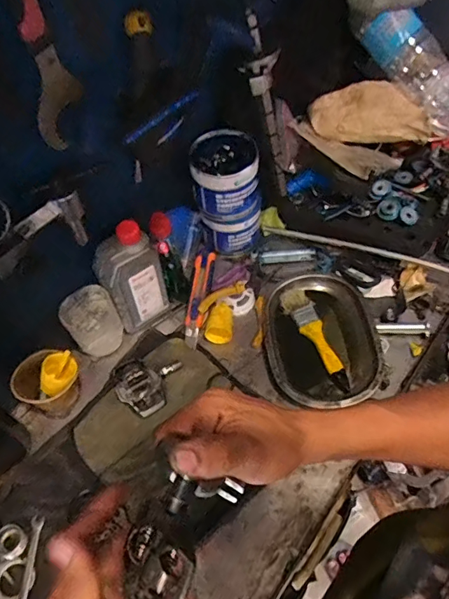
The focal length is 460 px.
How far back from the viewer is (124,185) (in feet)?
2.020

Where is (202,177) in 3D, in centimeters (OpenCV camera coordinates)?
(-3.1, -17.5, 65.8)

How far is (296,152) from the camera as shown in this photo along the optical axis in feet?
2.545

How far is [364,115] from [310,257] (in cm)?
27.1

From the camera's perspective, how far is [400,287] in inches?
27.79

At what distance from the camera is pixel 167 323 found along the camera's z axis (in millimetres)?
708

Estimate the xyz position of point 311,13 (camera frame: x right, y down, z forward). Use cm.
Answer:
(14.6, -48.2, 77.4)

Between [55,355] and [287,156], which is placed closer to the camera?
[55,355]

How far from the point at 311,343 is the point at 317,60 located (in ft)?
1.722

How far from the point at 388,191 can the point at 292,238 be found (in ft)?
0.566

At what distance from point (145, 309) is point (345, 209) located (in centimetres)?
36.9

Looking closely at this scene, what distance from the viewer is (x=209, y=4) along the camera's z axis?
1.785 ft

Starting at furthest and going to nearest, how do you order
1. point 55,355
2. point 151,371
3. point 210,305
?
point 210,305, point 151,371, point 55,355

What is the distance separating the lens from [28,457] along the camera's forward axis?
25.10 inches

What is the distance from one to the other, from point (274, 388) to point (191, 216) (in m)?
0.297

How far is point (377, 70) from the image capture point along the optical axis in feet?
2.716

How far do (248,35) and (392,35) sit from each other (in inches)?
13.72

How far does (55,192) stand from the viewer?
0.515 m

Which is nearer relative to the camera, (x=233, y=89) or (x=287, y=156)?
(x=233, y=89)

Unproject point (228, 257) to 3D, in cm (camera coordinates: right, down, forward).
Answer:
(0.7, -7.3, 79.3)

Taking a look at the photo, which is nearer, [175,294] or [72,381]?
[72,381]

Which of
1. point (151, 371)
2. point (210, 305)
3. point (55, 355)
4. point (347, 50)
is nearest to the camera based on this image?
point (55, 355)

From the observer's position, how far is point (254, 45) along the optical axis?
0.589 metres
